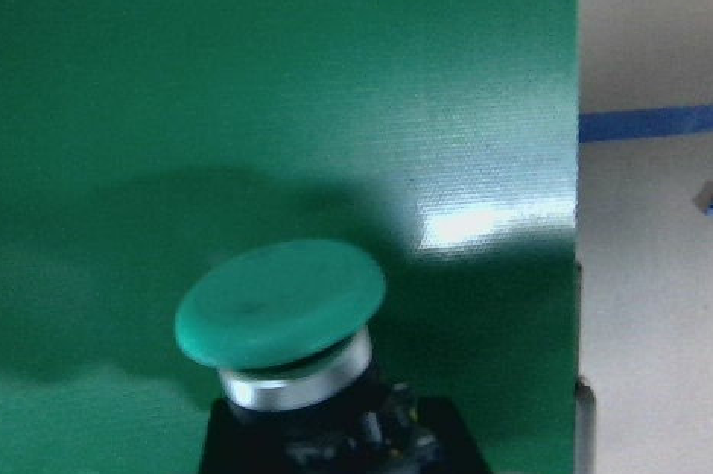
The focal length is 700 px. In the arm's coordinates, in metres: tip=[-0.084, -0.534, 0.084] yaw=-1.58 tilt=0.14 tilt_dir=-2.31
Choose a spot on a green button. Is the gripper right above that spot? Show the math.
Green button: pixel (272, 307)
Spot straight below the gripper: (339, 434)
Error right in the picture ~ -0.015 m
Error up in the picture ~ 0.036 m
Picture right, in the arm's axes = (cos(yaw), sin(yaw)) = (cos(-1.58), sin(-1.58)) = (-0.009, -1.000)
Picture up, in the arm's axes = (-sin(yaw), cos(yaw)) = (1.000, -0.009)
Move = error right * picture right + error up * picture up = -0.015 * (-0.009, -1.000) + 0.036 * (1.000, -0.009) = (0.036, 0.015) m
Target = tip + move = (-0.084, -0.534) + (0.036, 0.015) = (-0.048, -0.519) m
Length of the move = sqrt(0.036**2 + 0.015**2) = 0.039 m
Lined up (within 0.02 m)? 0.039 >= 0.02, so no
